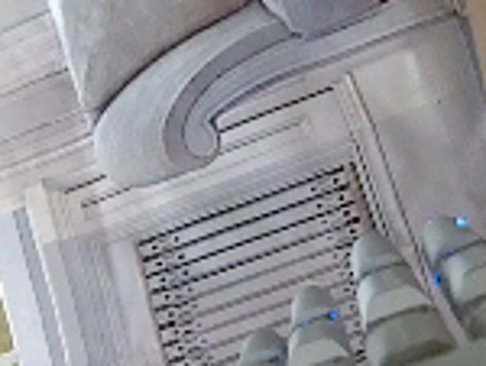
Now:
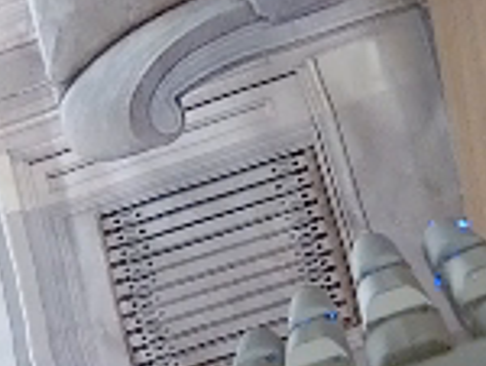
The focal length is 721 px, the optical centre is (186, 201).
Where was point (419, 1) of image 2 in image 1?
[458, 9]
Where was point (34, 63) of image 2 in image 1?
[65, 91]
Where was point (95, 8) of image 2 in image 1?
[126, 33]
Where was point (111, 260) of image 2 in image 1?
[151, 287]
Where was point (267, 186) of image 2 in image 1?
[307, 205]
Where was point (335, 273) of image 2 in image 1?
hidden
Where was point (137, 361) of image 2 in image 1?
out of view
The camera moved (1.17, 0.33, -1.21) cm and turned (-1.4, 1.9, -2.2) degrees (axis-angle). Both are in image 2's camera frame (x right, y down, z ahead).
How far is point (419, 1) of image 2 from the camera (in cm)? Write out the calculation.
Same point in image 1: (458, 9)
Lens distortion: small, but non-square pixels can throw off triangulation
Estimated depth ≈ 57.2 cm
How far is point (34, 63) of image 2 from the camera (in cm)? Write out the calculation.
Same point in image 1: (65, 91)
Lens distortion: small, but non-square pixels can throw off triangulation
Estimated depth ≈ 62.0 cm
